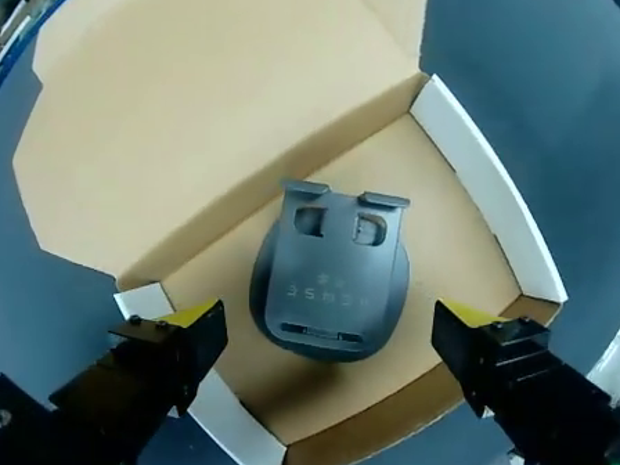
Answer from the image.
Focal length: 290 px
<question>How wide is the stand from the gripper's point of view?
A: 0.09 m
B: 0.13 m</question>
<answer>A</answer>
<question>What's the depth to the stand?
A: 0.15 m
B: 0.21 m</question>
<answer>A</answer>
<question>Checking: how far is the tray at (491,211) from the stand at (330,285)?
A: 0.05 m
B: 0.10 m</question>
<answer>B</answer>
